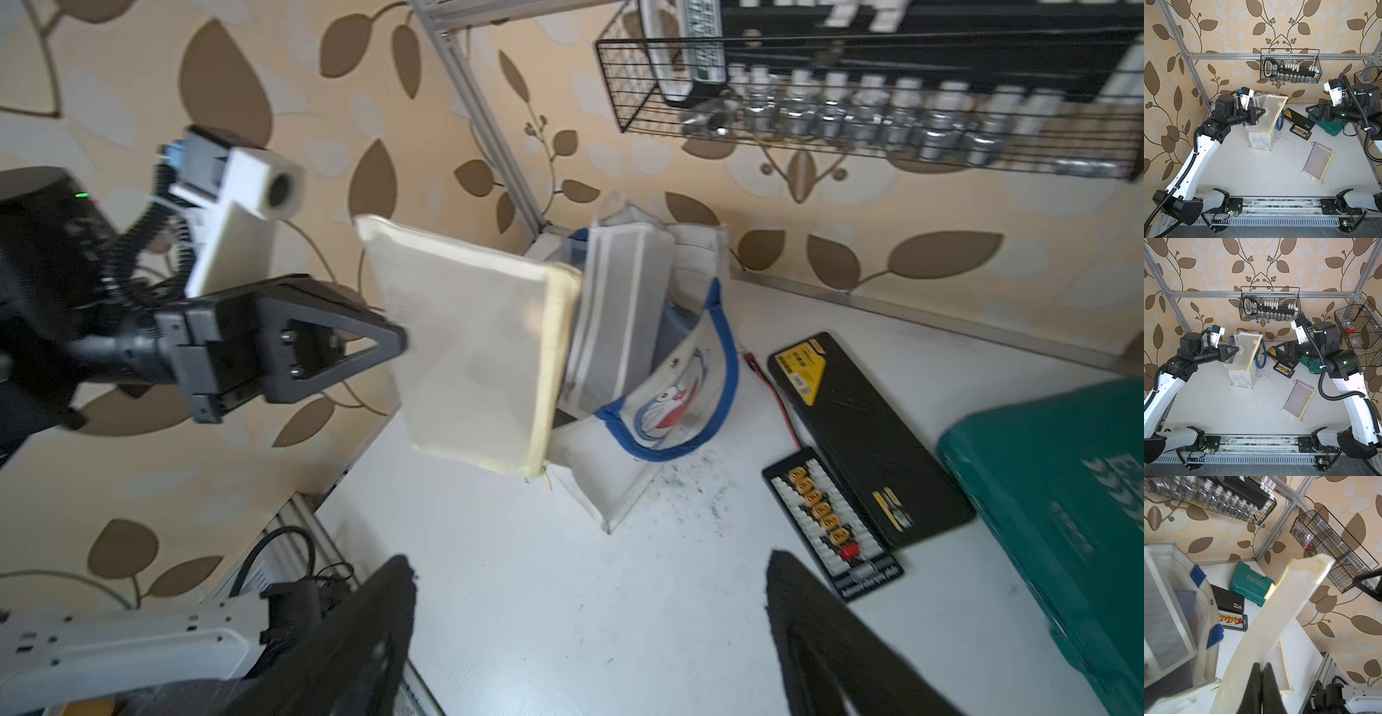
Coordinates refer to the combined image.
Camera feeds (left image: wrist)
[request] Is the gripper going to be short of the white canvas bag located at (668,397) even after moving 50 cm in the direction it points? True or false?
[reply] False
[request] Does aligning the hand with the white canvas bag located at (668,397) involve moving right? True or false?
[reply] True
